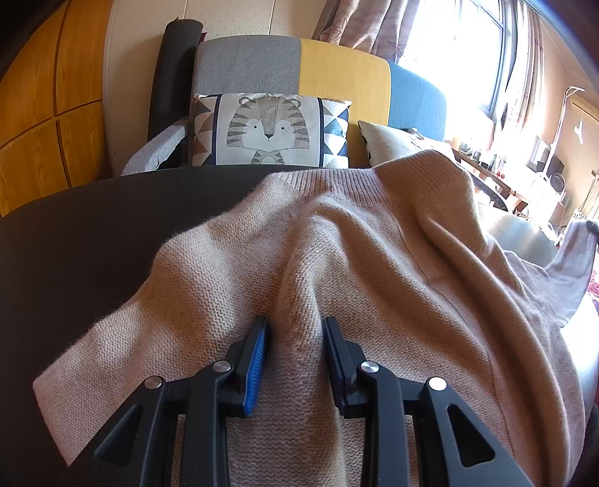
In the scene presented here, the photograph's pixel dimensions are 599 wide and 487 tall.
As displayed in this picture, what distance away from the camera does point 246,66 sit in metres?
0.56

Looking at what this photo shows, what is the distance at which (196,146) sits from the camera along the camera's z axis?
0.59 metres

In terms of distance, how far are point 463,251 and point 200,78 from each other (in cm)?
86.9

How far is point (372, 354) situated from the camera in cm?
11.0

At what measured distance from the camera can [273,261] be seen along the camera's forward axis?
0.14 m

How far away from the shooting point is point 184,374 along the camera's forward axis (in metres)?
0.09

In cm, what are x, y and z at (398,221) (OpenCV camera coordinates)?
(9.3, -3.6, 19.2)

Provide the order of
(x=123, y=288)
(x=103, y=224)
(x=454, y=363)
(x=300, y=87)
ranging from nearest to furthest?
(x=454, y=363)
(x=123, y=288)
(x=103, y=224)
(x=300, y=87)

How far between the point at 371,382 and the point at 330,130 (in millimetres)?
730

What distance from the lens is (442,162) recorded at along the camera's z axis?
192 mm

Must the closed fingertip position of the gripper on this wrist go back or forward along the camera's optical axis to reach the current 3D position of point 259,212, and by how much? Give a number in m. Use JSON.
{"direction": "forward", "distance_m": 0.040}

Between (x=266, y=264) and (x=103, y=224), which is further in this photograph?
(x=103, y=224)

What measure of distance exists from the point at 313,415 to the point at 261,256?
0.10 meters

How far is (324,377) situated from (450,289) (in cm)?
12.0

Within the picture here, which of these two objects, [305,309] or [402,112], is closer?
[305,309]

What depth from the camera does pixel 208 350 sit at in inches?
3.88

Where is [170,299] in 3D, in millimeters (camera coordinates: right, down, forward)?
(-70, 22, 114)

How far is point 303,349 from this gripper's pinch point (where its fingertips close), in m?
0.03

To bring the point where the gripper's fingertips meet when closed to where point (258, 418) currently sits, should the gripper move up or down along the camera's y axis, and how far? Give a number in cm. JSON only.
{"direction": "down", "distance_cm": 3.4}

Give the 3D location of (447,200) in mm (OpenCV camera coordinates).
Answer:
(151, -60, 187)

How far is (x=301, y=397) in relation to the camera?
8.5cm

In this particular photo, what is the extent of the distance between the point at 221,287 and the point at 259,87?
0.78m

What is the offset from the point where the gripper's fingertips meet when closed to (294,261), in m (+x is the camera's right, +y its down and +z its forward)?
(0.000, -0.035, 0.002)

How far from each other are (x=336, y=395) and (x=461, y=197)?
0.21m

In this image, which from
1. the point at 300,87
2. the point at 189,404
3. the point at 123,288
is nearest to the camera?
the point at 189,404

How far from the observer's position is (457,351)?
104mm

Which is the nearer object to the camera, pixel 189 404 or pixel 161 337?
pixel 189 404
